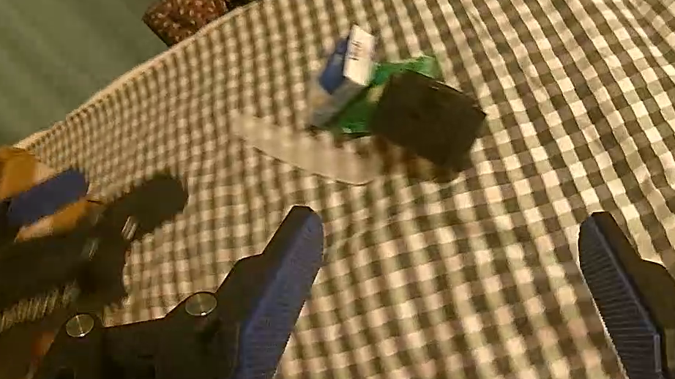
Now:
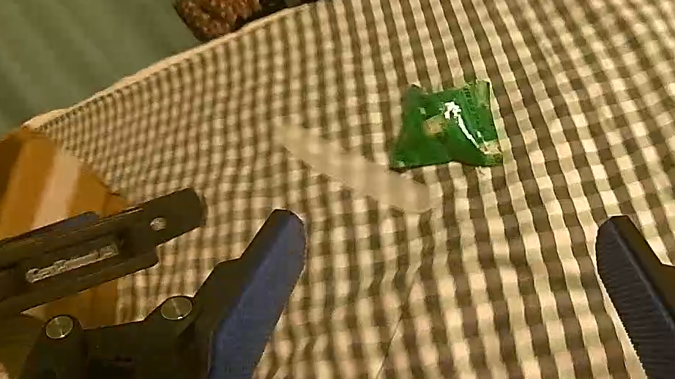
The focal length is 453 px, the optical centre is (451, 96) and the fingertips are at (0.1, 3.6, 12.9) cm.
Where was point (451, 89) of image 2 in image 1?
[386, 65]
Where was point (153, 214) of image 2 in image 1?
[125, 211]
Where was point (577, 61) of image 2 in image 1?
[503, 26]
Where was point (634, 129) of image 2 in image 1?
[561, 84]
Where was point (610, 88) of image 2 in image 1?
[536, 48]
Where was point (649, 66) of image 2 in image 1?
[574, 23]
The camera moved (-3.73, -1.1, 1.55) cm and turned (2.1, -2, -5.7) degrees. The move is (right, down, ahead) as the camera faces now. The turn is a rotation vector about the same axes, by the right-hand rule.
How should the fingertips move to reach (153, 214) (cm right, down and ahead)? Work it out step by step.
In image 1: (125, 211)
Lens distortion: too large to triangulate
Depth ≈ 13.4 cm
Right of the camera ≈ -10.8 cm
Down from the camera ≈ 4.3 cm
From the fingertips = (right, down, depth) - fingertips = (-10.8, 4.3, 13.4) - (0.1, 3.6, 12.9) = (-10.9, 0.7, 0.5) cm
Between the fingers? no
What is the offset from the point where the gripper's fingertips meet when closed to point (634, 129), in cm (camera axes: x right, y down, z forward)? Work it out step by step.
In image 1: (561, 84)
Lens distortion: too large to triangulate
Depth ≈ 28.8 cm
Right of the camera ≈ 12.4 cm
Down from the camera ≈ 2.2 cm
From the fingertips = (right, down, depth) - fingertips = (12.4, 2.2, 28.8) - (0.1, 3.6, 12.9) = (12.3, -1.4, 15.9) cm
Between the fingers? no
